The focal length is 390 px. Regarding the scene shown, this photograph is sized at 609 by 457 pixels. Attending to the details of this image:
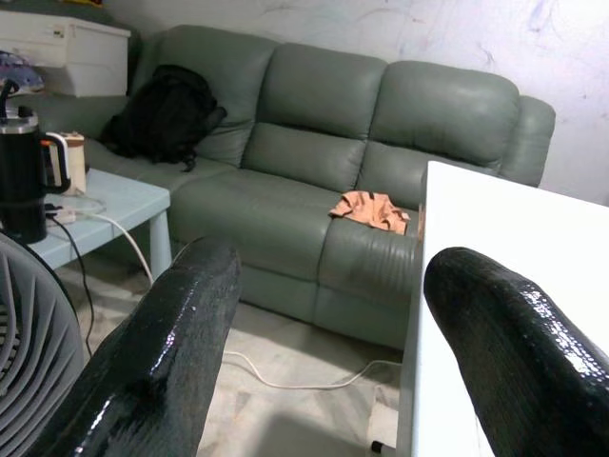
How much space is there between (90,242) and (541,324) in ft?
3.324

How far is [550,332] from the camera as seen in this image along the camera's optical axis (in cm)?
6.3

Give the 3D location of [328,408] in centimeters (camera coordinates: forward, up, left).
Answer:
(110.7, -52.0, -5.9)

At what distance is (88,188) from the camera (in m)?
1.110

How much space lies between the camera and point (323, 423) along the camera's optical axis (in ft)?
3.490

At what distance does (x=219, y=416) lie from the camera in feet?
3.414

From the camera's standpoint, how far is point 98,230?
931 mm

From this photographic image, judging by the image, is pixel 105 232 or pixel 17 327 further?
pixel 105 232

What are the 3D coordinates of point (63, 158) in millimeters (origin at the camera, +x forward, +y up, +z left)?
(828, 143, 521)

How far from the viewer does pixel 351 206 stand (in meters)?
1.274

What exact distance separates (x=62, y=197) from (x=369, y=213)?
34.71 inches

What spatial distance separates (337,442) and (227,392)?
33.2 cm

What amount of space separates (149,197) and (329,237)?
0.535m

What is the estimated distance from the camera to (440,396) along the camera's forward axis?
246mm

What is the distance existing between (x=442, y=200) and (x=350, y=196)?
27.31 inches

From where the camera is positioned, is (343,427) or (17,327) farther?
(343,427)

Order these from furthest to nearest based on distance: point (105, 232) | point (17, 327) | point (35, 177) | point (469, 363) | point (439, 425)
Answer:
point (105, 232) → point (35, 177) → point (17, 327) → point (439, 425) → point (469, 363)

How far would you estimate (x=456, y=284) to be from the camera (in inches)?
3.53

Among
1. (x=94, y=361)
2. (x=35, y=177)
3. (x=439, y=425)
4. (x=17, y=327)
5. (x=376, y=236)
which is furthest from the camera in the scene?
(x=376, y=236)

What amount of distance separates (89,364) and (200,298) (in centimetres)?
2.0

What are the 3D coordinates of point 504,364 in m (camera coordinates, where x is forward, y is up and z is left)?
(0.069, -0.024, -0.035)

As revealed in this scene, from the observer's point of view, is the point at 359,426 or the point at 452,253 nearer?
the point at 452,253

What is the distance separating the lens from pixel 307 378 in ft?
3.926
